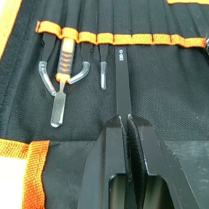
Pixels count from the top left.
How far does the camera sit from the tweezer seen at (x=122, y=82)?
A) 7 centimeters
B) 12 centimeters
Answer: B
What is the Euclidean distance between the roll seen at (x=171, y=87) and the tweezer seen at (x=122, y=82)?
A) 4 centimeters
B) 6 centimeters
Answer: A
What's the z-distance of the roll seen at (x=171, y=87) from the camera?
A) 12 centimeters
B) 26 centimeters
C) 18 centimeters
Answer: A
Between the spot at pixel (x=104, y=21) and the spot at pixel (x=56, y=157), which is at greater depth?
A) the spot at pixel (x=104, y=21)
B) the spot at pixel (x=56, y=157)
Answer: A
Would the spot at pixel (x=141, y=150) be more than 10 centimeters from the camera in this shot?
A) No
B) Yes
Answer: A
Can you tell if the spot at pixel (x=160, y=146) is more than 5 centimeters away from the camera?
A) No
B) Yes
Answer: B
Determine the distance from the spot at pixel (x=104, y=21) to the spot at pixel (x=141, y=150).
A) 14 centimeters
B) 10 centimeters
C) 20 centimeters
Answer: A
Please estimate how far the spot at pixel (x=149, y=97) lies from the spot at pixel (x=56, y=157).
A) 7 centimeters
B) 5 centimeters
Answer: A
